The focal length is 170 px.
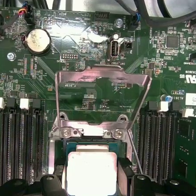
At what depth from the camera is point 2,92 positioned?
0.485ft

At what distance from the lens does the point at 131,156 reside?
0.544ft

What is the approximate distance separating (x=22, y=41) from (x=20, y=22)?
0.74 inches

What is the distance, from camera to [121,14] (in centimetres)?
17.3

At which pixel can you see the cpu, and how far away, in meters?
(92, 166), 0.142 meters

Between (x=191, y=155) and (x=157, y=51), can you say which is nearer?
(x=191, y=155)

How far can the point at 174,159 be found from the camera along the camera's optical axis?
16.6cm

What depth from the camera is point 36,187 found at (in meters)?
0.10

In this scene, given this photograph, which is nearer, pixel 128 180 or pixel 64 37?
pixel 128 180

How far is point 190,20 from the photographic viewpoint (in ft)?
0.56

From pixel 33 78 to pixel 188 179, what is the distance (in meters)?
0.16

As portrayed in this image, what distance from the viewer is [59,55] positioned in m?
0.15

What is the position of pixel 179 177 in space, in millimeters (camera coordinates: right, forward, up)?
(71, 158, -70)

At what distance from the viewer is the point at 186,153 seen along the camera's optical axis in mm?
152

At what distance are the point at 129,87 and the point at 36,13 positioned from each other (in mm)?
108

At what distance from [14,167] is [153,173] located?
0.13m

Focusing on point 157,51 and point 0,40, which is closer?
point 0,40

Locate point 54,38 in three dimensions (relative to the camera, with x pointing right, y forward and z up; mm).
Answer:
(-39, 153, 54)
